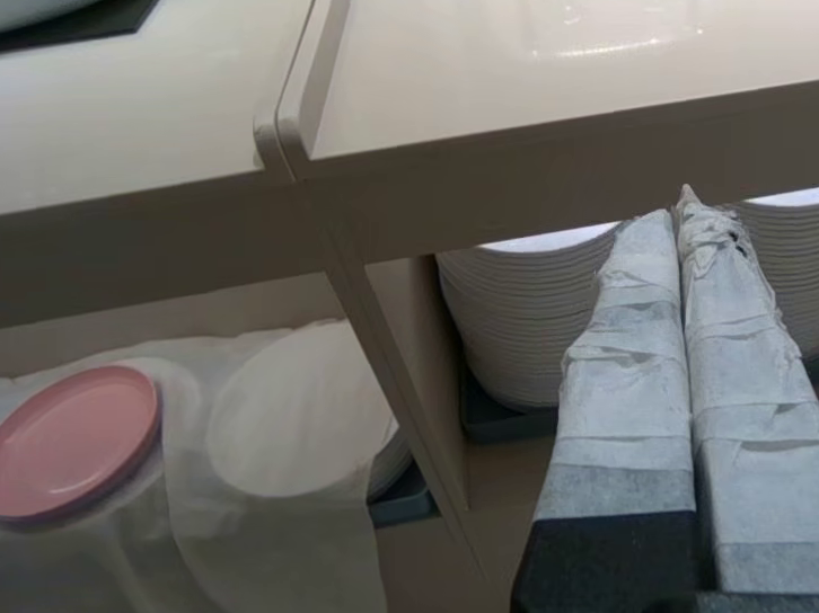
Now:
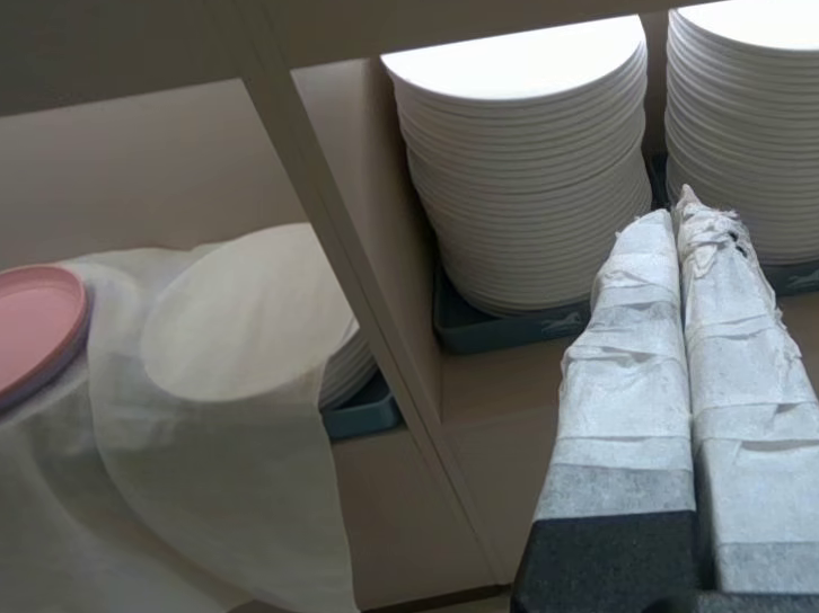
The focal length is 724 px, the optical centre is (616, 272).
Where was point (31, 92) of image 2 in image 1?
[163, 292]
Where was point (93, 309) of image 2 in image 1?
[163, 407]
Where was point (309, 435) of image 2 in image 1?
[357, 523]
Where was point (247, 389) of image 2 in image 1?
[304, 485]
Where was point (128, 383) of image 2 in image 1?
[198, 477]
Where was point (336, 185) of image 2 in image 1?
[396, 340]
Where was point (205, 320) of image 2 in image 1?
[262, 417]
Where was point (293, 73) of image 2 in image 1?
[367, 266]
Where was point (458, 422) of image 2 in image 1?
[484, 508]
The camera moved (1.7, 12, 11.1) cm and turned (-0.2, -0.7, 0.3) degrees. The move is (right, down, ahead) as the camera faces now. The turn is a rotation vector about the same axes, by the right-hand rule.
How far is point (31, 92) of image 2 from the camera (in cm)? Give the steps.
In image 1: (163, 292)
Lens distortion: small
Without the rotation = (163, 292) rotated by (0.2, 0.7, -0.3) degrees = (175, 292)
Shift in y = 292 - 92 = 200 px
Pixels from centre = 292 - 272 = 20 px
Depth = (focal length × move down - pixels from centre × move ahead) / shift = (724 × 12 - 20 × 11.1) / 200 = (8688 - 222) / 200 = 8466 / 200 = 42.3 cm
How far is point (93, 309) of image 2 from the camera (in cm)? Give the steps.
In image 1: (163, 407)
Lens distortion: small
Without the rotation = (163, 407) rotated by (0.2, 0.7, -0.3) degrees = (176, 406)
Shift in y = 406 - 309 = 97 px
Pixels from centre = 406 - 272 = 134 px
Depth = (focal length × move down - pixels from centre × move ahead) / shift = (724 × 12 - 134 × 11.1) / 97 = (8688 - 1487.4) / 97 = 7200.6 / 97 = 74.2 cm
